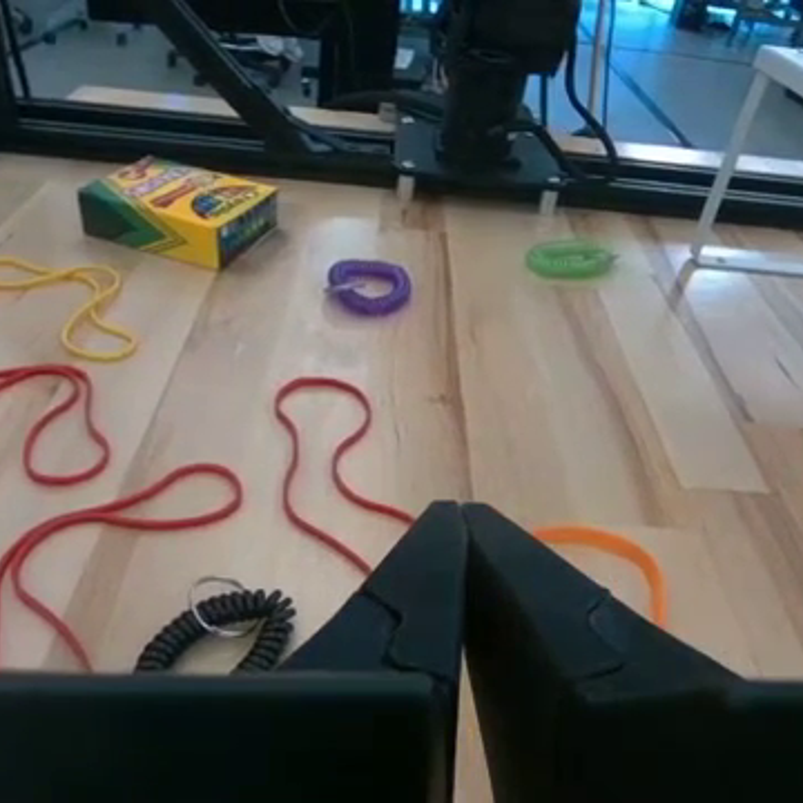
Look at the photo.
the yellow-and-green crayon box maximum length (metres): 0.111
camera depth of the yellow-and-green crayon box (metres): 0.417
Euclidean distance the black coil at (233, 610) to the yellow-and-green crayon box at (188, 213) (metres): 0.266
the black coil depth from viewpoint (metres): 0.232
